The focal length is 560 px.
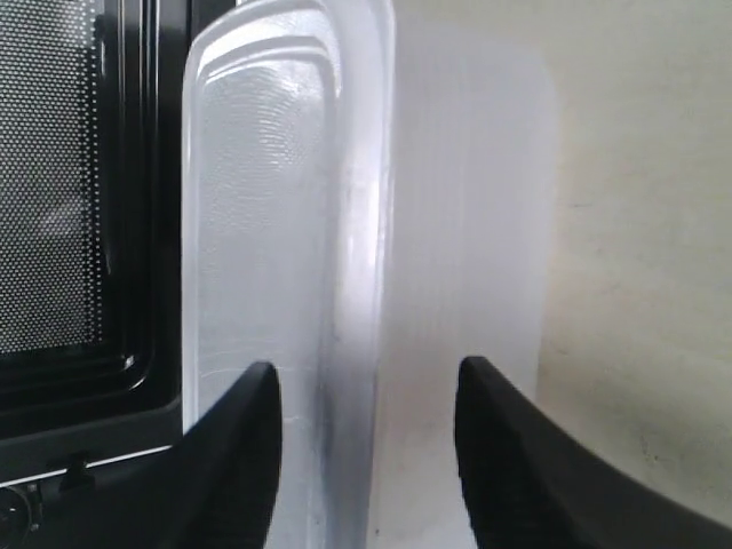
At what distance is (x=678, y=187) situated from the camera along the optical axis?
4.73 inches

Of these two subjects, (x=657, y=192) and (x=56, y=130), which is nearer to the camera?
(x=657, y=192)

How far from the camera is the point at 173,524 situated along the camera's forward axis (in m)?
0.06

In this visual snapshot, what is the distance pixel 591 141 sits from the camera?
5.46 inches

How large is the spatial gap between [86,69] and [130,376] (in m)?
0.17

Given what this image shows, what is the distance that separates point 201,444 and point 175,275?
248mm

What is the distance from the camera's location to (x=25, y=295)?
0.30 metres

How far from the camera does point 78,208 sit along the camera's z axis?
0.29 metres

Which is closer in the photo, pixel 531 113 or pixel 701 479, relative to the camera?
pixel 701 479

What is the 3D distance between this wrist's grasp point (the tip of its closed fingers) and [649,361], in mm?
63

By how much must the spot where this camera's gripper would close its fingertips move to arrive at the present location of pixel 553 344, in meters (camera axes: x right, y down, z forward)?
(0.049, -0.009, 0.032)

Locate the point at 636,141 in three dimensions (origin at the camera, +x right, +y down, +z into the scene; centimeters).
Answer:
(6.2, -2.5, 12.9)

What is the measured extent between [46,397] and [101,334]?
0.04 metres

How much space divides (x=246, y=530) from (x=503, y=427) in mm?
44

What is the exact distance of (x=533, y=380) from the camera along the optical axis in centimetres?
15.7

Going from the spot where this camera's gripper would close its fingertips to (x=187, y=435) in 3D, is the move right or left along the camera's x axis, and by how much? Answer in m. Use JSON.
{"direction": "left", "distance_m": 0.029}

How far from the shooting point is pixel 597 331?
0.457 ft

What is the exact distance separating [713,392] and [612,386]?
0.02 metres

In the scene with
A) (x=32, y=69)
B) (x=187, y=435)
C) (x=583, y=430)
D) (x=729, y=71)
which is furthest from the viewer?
(x=32, y=69)

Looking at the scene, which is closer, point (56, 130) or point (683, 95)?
point (683, 95)

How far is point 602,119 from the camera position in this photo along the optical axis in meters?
0.14

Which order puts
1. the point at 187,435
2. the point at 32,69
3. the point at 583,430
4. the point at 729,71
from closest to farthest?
the point at 187,435, the point at 729,71, the point at 583,430, the point at 32,69

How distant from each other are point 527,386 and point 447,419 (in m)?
0.03

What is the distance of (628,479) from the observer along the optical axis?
75mm

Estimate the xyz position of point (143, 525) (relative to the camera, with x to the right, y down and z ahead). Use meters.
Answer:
(-0.025, 0.031, 0.063)

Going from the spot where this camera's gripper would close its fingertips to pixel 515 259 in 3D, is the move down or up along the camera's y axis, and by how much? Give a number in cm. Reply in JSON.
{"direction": "up", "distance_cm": 3.2}

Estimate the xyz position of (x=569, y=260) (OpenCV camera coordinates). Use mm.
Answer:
(53, 2, 146)
